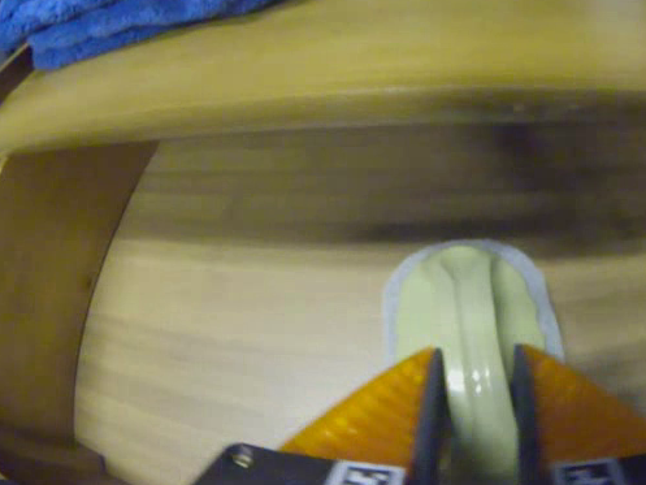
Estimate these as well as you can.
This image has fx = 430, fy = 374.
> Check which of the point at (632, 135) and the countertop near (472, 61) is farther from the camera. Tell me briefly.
The point at (632, 135) is farther.
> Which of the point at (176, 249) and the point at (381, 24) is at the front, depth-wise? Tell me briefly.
The closer one is the point at (381, 24).
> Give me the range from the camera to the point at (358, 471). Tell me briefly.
Approximately 7.4 centimeters.
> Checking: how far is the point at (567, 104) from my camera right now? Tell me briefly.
I'd say 9.4 centimeters.
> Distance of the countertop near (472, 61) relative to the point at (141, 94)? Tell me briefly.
Looks like 12.0 centimeters.
